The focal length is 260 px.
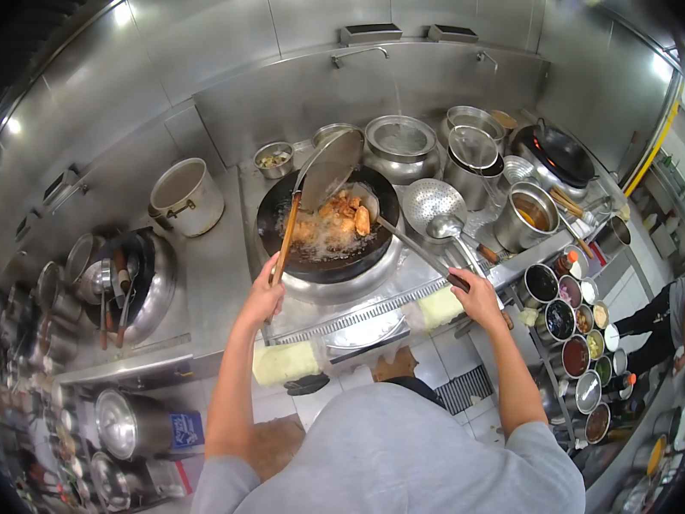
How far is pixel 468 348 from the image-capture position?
4.792 feet

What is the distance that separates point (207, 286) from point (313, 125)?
912mm

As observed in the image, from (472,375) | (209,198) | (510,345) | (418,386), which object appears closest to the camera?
(510,345)

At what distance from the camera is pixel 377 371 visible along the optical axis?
4.952ft

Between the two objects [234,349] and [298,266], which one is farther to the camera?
[298,266]

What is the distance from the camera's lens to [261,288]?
0.48m

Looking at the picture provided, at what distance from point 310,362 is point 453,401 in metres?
1.14

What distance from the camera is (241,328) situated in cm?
43.3

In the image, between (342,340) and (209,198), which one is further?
(209,198)

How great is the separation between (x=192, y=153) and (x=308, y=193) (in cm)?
73.4

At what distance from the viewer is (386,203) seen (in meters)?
0.82

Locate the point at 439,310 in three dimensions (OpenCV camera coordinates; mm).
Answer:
(299, 165, 764)

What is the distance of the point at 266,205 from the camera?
84.5 centimetres

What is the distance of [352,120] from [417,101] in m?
0.57

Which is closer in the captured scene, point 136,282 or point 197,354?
point 197,354

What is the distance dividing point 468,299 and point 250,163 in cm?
126.5

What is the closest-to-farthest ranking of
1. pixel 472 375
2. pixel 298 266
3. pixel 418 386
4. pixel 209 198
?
pixel 418 386
pixel 298 266
pixel 209 198
pixel 472 375

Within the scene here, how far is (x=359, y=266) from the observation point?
2.643 ft

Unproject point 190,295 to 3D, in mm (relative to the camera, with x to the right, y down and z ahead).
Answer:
(-583, 147, 880)

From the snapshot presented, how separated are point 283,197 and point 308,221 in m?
0.17

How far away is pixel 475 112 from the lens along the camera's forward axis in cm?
118.9

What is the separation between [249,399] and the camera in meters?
0.41

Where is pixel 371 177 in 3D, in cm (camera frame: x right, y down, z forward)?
(10.0, -27.9, 88.7)
